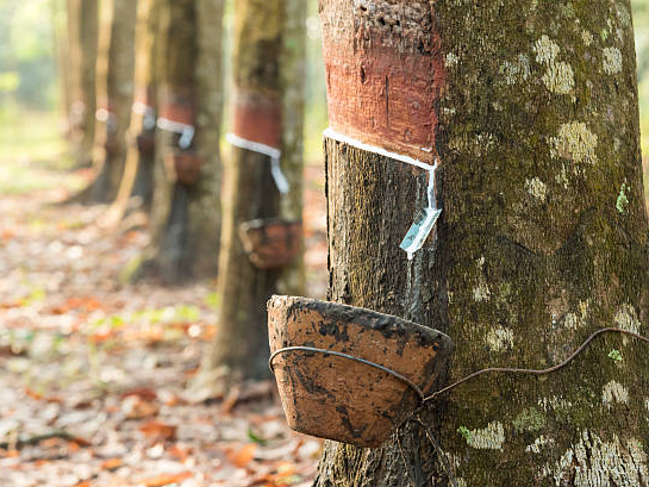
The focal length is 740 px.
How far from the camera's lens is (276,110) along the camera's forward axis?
14.4ft

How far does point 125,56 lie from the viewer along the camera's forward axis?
10.9 meters

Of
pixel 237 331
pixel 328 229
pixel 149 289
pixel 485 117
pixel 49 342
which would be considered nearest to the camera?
pixel 485 117

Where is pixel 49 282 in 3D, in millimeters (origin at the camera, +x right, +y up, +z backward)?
(-2749, -393, -7466)

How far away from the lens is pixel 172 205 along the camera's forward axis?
278 inches

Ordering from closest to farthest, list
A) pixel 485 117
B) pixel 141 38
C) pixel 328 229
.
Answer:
pixel 485 117 → pixel 328 229 → pixel 141 38

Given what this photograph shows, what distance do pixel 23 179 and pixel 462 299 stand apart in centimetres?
1533

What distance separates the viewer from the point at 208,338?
5689 millimetres

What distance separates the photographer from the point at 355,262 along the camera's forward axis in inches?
77.5

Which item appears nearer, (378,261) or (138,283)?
(378,261)

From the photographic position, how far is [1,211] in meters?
11.9

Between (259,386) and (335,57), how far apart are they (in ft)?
9.19

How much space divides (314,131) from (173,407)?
19.9 metres

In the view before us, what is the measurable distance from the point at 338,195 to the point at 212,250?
533 cm

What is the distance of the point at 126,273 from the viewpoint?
289 inches

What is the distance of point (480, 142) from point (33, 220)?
33.1ft

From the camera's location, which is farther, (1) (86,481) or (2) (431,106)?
(1) (86,481)

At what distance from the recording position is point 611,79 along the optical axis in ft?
6.04

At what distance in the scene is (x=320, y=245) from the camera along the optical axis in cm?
892

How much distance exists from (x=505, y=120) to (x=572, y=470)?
861mm

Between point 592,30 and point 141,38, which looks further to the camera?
point 141,38

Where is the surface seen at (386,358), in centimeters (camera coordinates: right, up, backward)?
(14, -26, -167)

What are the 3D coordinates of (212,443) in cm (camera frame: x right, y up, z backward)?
(-57, -102, -378)
